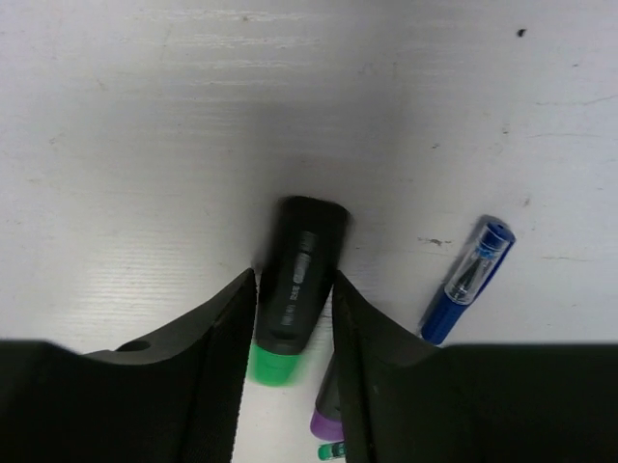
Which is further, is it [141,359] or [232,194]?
[232,194]

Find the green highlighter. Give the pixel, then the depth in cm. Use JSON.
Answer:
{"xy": [297, 280], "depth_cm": 13.2}

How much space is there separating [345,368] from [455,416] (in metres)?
0.065

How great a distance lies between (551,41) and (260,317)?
0.123m

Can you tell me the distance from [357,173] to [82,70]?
8.0cm

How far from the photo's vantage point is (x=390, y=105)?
10.0cm

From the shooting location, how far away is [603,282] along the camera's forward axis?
5.55 inches

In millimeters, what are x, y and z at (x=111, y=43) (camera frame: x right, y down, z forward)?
(-50, -49, 94)

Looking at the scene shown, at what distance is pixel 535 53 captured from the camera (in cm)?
8.9

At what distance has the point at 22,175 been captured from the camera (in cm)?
12.4

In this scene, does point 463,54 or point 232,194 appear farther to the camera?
point 232,194

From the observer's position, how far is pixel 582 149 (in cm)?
10.5

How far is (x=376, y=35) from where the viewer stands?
8.9cm

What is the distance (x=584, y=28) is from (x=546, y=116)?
21mm

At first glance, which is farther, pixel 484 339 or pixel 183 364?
pixel 484 339

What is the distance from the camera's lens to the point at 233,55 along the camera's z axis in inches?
3.70

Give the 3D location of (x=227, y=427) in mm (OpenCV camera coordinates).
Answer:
(-22, 52, 102)

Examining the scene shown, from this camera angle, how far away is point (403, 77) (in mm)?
95
